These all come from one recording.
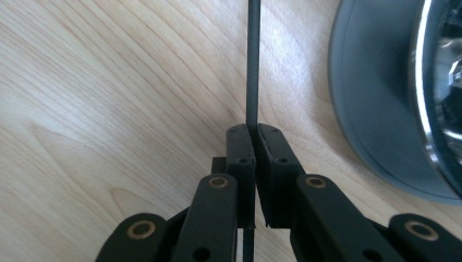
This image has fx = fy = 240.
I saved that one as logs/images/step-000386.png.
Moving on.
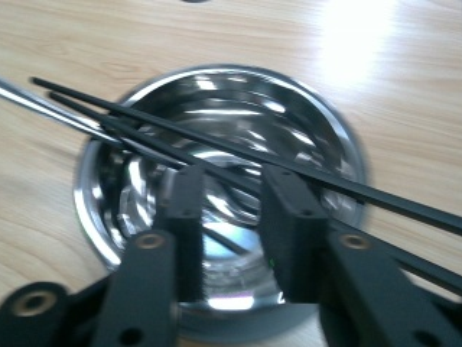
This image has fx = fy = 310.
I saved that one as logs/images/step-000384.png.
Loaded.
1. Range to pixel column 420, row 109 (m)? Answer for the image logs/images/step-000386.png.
about 0.08 m
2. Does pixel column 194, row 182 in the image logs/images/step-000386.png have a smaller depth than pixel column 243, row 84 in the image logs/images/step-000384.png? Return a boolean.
true
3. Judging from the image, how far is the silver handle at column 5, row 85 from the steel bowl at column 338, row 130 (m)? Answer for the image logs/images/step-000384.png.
about 0.16 m
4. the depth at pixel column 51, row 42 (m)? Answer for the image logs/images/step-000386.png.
about 0.12 m
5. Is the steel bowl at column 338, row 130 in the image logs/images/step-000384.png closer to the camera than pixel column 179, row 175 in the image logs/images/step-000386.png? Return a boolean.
false
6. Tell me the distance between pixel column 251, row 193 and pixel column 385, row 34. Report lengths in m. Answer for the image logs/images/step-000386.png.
about 0.11 m
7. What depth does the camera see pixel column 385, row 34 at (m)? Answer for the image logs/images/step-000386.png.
about 0.12 m
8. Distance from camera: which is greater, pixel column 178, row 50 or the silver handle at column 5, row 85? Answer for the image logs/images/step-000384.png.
pixel column 178, row 50
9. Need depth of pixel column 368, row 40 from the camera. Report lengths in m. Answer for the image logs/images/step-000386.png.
about 0.12 m
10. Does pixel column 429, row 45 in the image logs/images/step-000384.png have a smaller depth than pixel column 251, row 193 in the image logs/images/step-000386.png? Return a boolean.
false
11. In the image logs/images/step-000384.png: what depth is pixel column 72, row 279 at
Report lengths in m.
about 0.17 m
